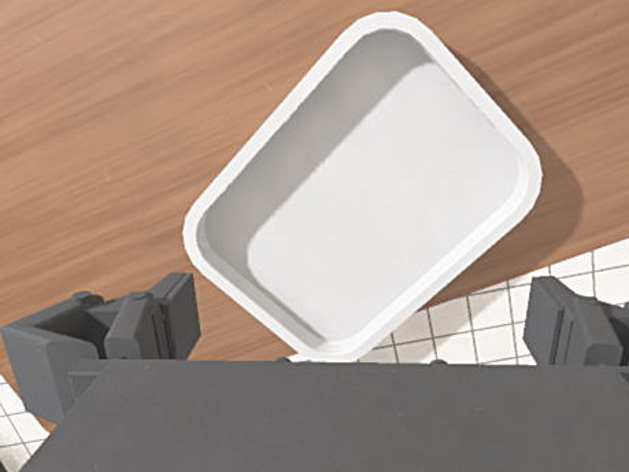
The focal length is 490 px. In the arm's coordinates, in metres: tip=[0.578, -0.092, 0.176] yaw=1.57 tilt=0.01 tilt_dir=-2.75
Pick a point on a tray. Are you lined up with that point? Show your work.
Tray: at (363, 192)
Spot straight below the gripper: (362, 208)
Error right in the image ≈ 0.000 m
Error up in the image ≈ 0.009 m
Image right, in the arm's axes = (cos(yaw), sin(yaw)) = (cos(1.57), sin(1.57)) = (0.001, 1.000)
Image up, in the arm's axes = (-sin(yaw), cos(yaw)) = (-1.000, 0.001)
Move = error right × image right + error up × image up = 0.000 × (0.001, 1.000) + 0.009 × (-1.000, 0.001) = (-0.009, 0.000) m
Target = tip + move = (0.578, -0.092) + (-0.009, 0.000) = (0.569, -0.092) m
Distance to move = √((-0.009)² + 0.000²) = 0.009 m
Lined up (within 0.02 m)? 0.009 < 0.02, so yes
